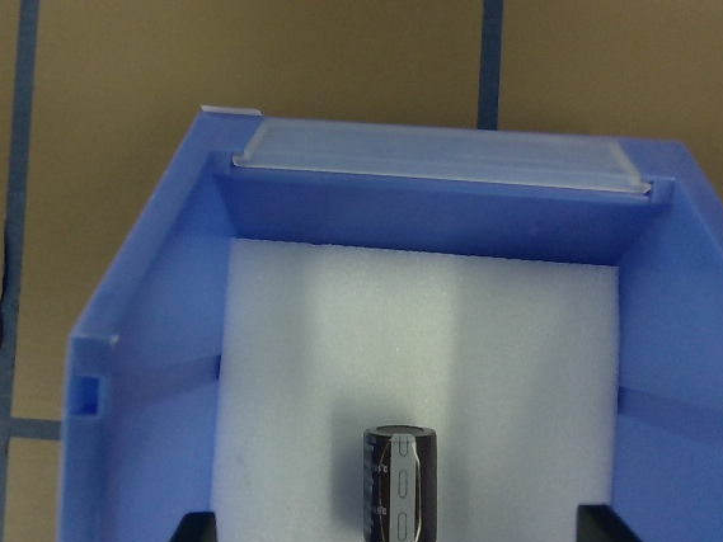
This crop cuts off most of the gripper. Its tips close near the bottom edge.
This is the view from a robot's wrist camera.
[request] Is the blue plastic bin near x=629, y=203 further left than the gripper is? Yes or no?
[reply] no
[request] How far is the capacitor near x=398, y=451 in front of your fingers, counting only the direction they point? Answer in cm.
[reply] 7.7 centimetres
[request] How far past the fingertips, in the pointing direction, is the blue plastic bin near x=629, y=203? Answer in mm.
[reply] 77 millimetres
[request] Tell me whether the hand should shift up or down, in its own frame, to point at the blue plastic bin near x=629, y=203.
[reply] up
